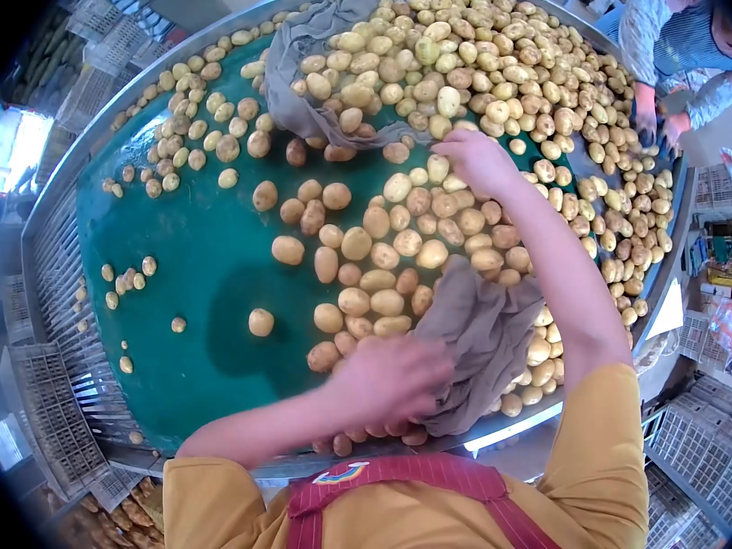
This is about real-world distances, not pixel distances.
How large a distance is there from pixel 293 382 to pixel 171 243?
0.382 meters

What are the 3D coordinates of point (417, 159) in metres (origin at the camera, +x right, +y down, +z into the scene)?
(0.084, -0.195, 0.443)

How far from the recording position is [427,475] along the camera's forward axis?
0.909ft

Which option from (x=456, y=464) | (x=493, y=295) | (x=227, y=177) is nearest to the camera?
(x=456, y=464)

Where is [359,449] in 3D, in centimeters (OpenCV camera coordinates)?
(-1.8, 33.2, 45.9)

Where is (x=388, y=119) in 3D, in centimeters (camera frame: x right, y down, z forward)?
(3.6, -26.9, 43.2)

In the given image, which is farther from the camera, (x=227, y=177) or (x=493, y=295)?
(x=227, y=177)

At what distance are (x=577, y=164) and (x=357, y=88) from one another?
45.1 cm

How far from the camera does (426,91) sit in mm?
373

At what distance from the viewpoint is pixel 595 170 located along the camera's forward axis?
0.418 m

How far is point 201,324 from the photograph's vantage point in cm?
49.2

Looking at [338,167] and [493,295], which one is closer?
[493,295]

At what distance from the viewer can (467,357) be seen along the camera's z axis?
378 mm

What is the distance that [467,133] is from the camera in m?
0.362

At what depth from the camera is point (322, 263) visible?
434 mm

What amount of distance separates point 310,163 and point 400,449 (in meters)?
0.534

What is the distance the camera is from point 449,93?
367mm

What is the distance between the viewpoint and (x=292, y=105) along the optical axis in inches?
15.17

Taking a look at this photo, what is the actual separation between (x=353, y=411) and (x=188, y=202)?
49.5 centimetres

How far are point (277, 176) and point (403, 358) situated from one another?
36.9cm

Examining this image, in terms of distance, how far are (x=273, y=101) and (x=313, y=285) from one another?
1.081 ft

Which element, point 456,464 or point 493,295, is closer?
point 456,464

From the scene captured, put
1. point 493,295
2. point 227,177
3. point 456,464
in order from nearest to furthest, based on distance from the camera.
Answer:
point 456,464 < point 493,295 < point 227,177
